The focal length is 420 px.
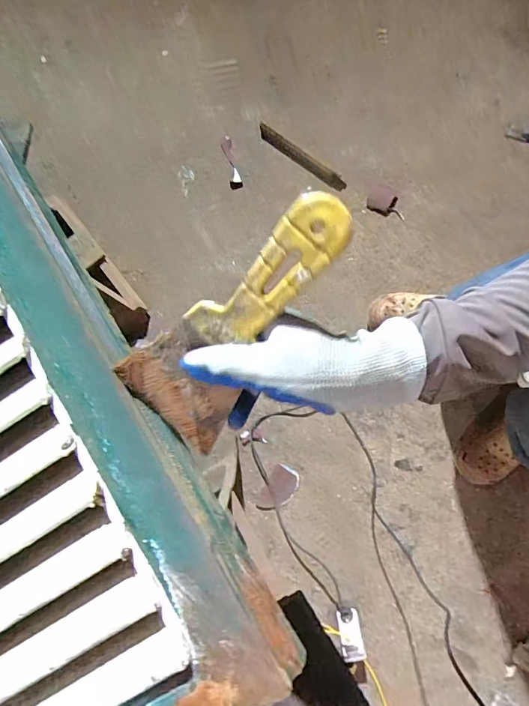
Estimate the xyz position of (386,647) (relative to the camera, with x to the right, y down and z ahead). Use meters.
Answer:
(0.306, 0.742, 1.056)

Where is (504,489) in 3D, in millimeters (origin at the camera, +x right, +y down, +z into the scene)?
(623, 354, 1088)

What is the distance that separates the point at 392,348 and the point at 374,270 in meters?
0.99

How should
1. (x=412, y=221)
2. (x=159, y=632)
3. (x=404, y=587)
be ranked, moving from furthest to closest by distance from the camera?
(x=412, y=221) → (x=404, y=587) → (x=159, y=632)

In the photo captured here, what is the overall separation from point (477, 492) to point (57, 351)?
3.623ft

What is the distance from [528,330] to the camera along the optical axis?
0.27m

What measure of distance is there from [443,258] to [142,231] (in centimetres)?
87.2

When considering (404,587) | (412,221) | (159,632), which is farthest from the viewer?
(412,221)

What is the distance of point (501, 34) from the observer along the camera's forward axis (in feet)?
4.28

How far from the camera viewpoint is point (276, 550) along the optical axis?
1.11m

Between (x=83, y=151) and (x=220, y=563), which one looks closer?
(x=220, y=563)

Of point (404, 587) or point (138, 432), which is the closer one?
point (138, 432)

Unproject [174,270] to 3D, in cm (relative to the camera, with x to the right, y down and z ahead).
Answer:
(-26.3, -23.9, 122.1)

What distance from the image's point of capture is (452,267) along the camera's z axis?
1.17 meters

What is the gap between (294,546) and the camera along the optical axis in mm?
1105

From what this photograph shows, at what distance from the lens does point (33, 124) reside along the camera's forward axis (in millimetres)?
1299

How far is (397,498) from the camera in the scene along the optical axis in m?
1.11

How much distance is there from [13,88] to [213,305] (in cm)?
154.2

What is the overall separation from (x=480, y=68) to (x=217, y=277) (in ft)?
3.47

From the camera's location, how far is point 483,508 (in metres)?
1.09

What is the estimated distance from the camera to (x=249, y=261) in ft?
4.04

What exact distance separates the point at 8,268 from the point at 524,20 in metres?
1.70

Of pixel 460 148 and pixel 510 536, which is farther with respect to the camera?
pixel 460 148
